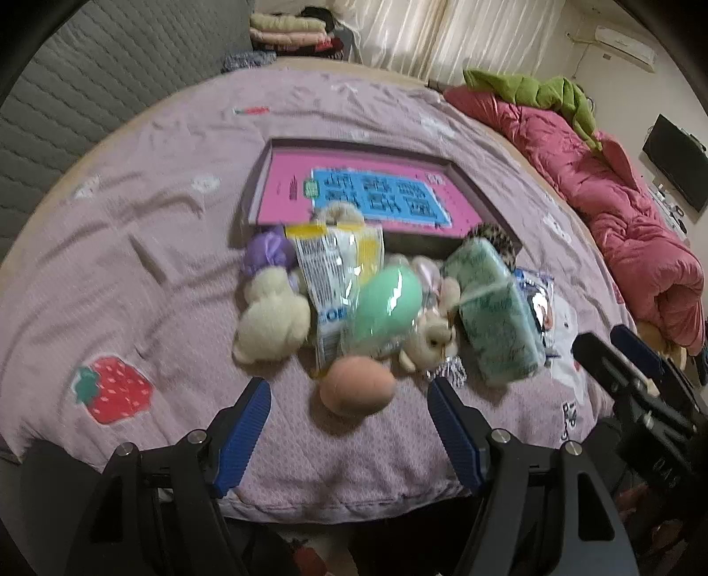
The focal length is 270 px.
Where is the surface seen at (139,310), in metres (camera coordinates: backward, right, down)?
(-0.175, -0.175, 0.001)

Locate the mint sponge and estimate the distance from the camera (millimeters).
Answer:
(387, 305), 166 millimeters

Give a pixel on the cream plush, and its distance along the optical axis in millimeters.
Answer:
[271, 319], 160 millimeters

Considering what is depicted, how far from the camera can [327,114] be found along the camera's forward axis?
447mm

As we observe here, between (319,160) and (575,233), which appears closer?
(319,160)

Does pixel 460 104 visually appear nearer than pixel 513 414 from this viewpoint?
No

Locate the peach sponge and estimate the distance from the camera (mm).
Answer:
(357, 386), 150 mm

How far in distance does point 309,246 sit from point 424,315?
0.101 metres

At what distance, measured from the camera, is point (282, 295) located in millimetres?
170

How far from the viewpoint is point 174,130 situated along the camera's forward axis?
0.345 meters

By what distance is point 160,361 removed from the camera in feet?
0.533

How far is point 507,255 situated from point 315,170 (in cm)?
26.6

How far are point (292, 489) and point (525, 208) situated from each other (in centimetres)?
54.7

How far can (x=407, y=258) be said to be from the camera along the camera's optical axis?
9.95 inches

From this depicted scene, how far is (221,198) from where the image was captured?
0.272 m

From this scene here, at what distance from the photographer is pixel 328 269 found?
17.8 cm

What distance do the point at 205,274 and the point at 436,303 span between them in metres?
0.190

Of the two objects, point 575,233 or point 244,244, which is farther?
point 575,233

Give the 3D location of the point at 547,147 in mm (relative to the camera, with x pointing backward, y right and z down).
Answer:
(-627, 676, -559)

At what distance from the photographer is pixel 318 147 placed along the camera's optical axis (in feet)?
1.169
